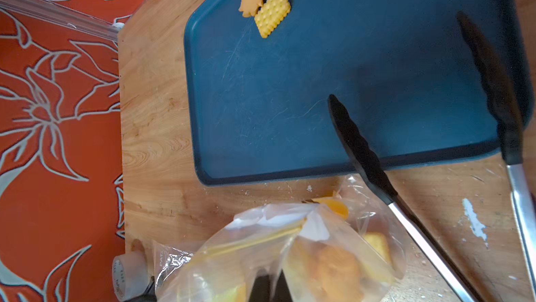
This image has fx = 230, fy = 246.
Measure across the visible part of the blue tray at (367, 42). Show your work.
True span ≈ 40.4 cm
Opposite edges: (186, 72), (521, 40)
Span in pixels = √((521 − 186)² + (72 − 40)²) = 337 px
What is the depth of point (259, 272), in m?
0.09
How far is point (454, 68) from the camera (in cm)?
17.4
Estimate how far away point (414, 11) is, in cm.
19.0
